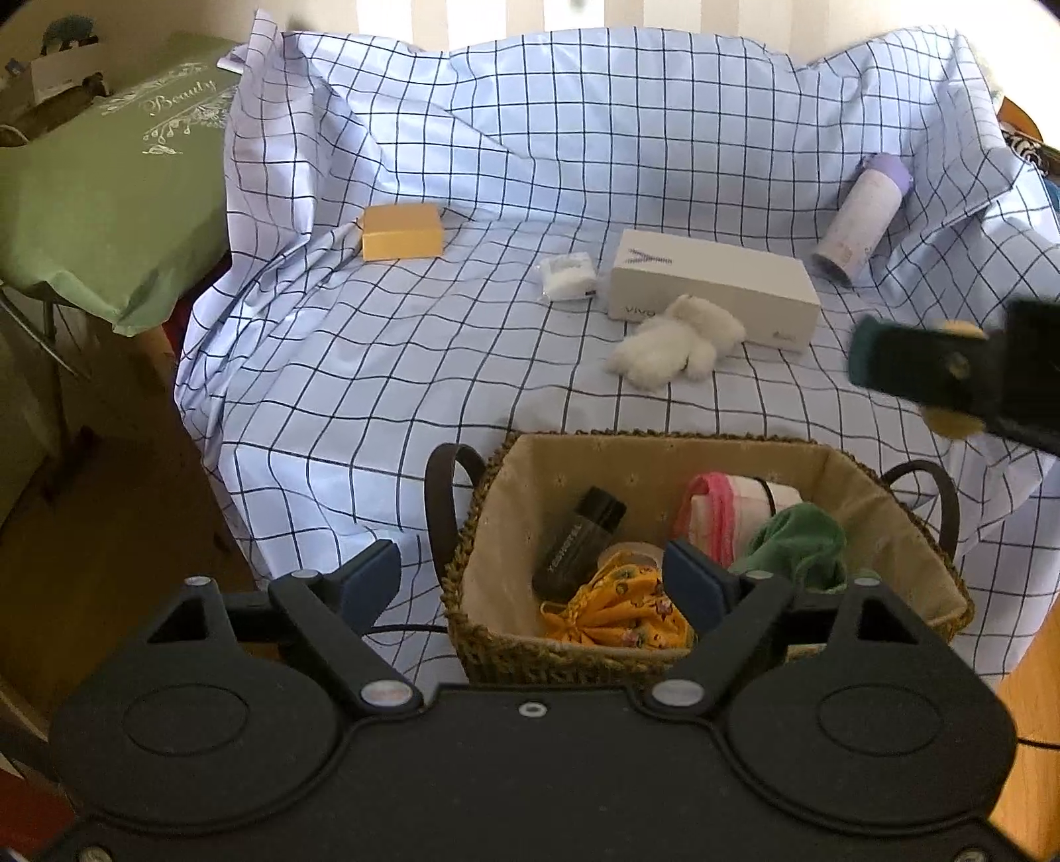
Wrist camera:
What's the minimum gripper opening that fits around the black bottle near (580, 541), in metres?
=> 0.026 metres.
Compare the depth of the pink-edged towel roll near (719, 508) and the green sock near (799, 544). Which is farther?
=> The pink-edged towel roll.
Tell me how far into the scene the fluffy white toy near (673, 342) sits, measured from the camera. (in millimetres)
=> 326 millimetres.
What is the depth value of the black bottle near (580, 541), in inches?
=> 10.7 inches.
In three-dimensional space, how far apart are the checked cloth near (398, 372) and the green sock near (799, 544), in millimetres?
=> 282 millimetres.
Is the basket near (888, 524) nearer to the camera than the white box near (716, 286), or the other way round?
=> The basket.
